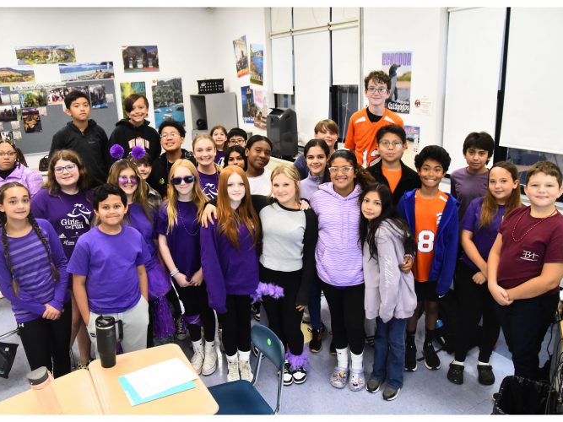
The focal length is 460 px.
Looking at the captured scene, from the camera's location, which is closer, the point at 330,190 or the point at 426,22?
the point at 330,190

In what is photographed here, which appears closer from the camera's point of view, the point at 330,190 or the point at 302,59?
the point at 330,190

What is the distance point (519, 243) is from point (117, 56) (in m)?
6.19

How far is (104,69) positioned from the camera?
666 cm

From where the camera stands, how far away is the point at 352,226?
263cm

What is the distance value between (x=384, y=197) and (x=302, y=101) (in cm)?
372

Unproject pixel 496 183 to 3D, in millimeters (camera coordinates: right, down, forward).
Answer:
(1208, -154, 2588)

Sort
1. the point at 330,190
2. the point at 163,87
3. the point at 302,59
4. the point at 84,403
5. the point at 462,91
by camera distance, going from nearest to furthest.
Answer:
the point at 84,403 → the point at 330,190 → the point at 462,91 → the point at 302,59 → the point at 163,87

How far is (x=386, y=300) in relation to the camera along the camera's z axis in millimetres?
2560

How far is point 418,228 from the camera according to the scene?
2720 mm

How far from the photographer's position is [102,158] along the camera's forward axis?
356 cm

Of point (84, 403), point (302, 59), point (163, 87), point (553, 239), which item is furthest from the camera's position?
point (163, 87)

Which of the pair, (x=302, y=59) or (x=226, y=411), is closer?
(x=226, y=411)

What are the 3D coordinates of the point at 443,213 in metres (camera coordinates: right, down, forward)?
(0.93, 0.01, 2.65)

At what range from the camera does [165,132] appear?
3.32 metres

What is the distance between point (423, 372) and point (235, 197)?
1698 millimetres

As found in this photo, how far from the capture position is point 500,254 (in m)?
2.50

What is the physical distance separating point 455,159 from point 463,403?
215 centimetres

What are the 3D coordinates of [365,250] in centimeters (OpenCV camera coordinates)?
(48, 22, 264)

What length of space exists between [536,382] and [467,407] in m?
0.51

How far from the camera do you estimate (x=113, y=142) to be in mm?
3587

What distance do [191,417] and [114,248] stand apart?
1.06 m

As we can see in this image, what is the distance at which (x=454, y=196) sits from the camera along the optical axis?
3084 mm
